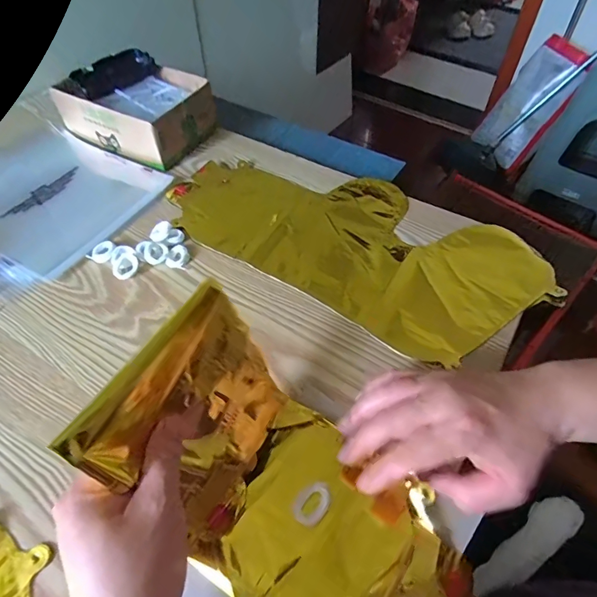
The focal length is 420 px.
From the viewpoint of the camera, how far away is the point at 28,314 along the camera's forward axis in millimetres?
423

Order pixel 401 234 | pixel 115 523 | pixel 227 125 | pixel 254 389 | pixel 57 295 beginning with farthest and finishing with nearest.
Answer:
pixel 227 125
pixel 401 234
pixel 57 295
pixel 254 389
pixel 115 523

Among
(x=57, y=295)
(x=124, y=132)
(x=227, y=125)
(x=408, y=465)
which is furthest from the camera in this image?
(x=227, y=125)

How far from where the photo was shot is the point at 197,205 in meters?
0.52

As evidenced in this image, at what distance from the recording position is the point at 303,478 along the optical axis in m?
0.32

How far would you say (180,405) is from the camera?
27.5 cm

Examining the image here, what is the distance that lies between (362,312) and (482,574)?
11.28 inches

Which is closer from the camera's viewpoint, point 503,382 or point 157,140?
point 503,382

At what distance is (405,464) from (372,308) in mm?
177

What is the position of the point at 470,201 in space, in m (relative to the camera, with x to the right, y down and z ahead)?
(0.406, -0.229, 0.994)

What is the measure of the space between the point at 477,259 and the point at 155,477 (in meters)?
0.38

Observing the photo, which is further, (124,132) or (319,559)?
(124,132)

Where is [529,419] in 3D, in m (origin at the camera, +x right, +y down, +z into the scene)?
(0.150, 0.079, 0.273)

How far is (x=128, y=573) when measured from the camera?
0.665 feet

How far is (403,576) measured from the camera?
0.906ft

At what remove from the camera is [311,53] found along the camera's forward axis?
2.00m

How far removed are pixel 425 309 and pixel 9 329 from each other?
1.342ft

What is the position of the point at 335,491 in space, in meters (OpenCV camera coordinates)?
(0.027, 0.141, 0.308)

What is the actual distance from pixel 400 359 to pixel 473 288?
0.393ft

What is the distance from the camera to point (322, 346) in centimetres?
39.8

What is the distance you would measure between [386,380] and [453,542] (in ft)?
0.38

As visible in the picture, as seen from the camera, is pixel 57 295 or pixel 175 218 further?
pixel 175 218

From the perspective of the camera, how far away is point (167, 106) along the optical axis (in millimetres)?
582
